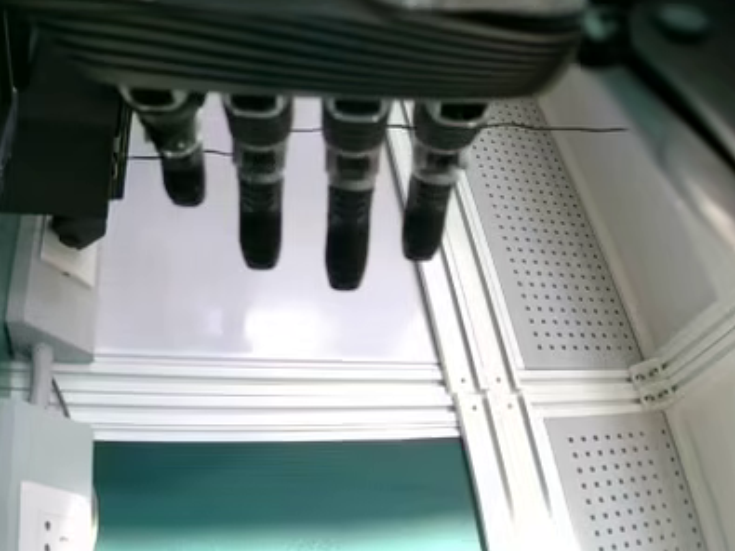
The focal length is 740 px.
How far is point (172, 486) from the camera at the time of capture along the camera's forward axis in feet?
1.983

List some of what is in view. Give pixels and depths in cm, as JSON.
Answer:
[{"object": "white socket box", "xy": [40, 550], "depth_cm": 46.9}]

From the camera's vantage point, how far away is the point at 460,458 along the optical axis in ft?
2.372

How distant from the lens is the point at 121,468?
0.599 m

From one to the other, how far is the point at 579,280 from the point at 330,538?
0.506m

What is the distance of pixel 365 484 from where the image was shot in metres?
0.671

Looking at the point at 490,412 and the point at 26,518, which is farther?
the point at 490,412

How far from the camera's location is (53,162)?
0.424m

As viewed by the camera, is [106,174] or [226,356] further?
[226,356]

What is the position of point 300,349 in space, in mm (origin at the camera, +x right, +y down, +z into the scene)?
(-69, 77, 755)

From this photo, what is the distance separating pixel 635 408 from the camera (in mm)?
848

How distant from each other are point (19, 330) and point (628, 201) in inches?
30.59

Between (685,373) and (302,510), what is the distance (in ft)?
1.612

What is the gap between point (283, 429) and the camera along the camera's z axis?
0.684 metres

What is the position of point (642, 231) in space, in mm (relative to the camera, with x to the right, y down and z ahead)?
(367, -56, 934)

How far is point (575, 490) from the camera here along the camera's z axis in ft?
2.455

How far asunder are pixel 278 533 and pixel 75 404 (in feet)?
0.713

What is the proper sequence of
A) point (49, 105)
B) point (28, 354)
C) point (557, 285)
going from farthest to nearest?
point (557, 285) → point (28, 354) → point (49, 105)
